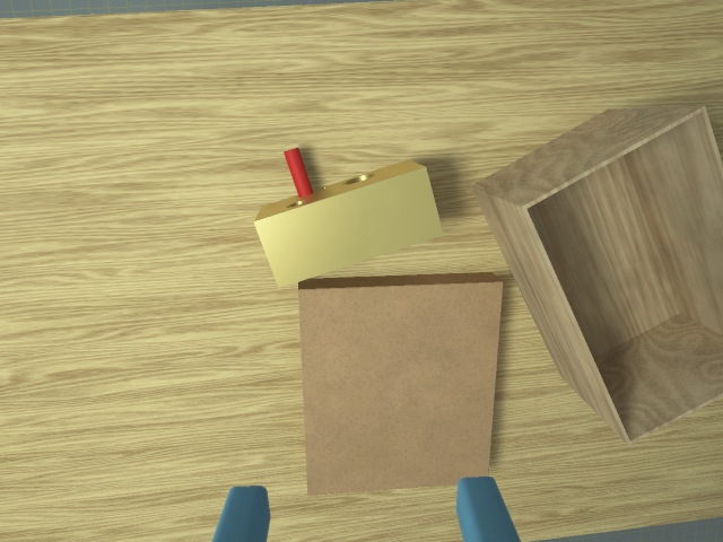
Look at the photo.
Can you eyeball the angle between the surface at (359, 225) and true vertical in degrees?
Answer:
90
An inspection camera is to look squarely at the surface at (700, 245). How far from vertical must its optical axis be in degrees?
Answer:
90
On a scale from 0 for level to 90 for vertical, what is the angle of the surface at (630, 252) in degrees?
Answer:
0
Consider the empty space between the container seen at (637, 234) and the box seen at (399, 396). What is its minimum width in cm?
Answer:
1.7
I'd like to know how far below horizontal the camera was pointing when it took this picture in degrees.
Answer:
73
